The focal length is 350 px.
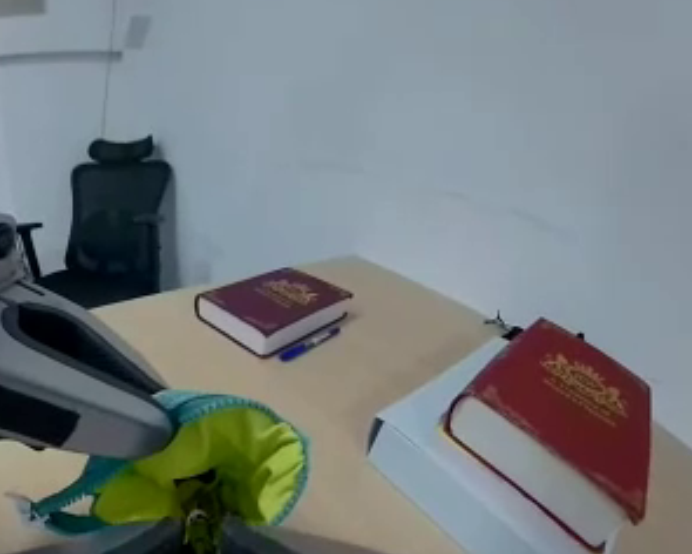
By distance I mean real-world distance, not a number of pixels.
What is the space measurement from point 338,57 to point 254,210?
22.02 inches

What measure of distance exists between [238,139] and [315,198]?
1.342 feet

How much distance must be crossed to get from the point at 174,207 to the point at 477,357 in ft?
5.07

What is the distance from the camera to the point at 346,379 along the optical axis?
18.86 inches

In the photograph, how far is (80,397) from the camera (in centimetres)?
9.6

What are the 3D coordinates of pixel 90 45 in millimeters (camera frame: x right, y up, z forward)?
(-1124, 1236, 1355)

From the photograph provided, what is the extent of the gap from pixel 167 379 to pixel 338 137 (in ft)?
2.55

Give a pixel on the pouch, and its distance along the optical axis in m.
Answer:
[224, 461], 0.150 m

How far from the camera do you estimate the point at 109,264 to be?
1398mm

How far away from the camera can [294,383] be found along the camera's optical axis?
0.44m

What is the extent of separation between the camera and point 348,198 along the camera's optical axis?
3.204 feet

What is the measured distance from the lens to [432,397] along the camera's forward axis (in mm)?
382

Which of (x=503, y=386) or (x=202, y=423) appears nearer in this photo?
(x=202, y=423)

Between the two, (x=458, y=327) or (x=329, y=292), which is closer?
(x=329, y=292)

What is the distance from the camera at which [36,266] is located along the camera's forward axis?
112.4 cm

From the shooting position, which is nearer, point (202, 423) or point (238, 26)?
point (202, 423)

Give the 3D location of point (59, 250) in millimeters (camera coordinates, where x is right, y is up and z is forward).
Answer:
(-1515, 217, 1532)

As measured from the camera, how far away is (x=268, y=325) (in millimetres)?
478
